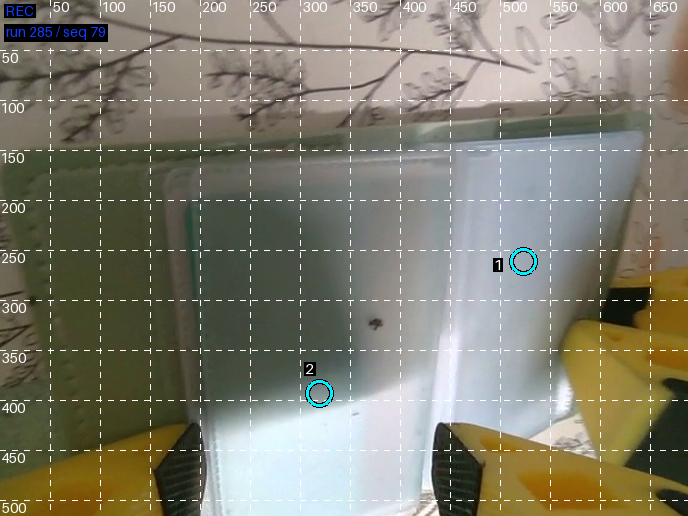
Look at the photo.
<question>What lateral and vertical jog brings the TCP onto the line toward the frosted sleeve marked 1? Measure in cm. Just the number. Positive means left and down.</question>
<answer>(-5.5, -2.1)</answer>
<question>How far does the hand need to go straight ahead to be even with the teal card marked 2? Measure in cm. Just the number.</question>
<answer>1.3</answer>
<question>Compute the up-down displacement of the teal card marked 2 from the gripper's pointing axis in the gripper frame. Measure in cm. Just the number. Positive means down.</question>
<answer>-0.2</answer>
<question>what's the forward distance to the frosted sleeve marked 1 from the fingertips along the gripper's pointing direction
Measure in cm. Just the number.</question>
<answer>4.4</answer>
